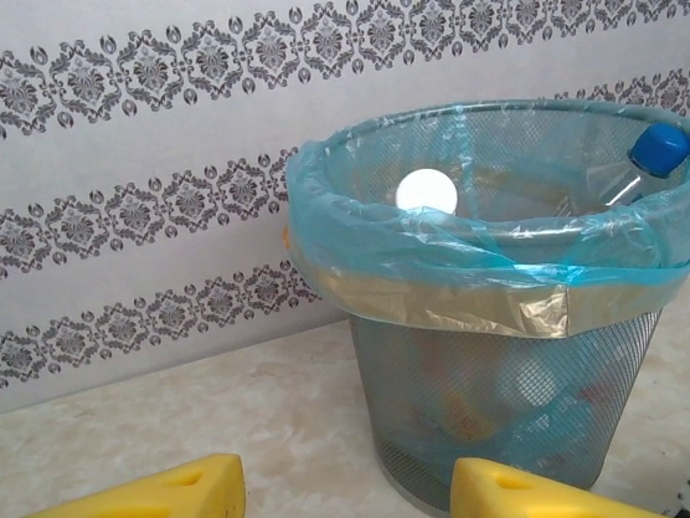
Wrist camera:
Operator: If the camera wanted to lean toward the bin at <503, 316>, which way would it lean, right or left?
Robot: Right
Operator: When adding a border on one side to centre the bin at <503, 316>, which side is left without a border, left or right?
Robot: Left
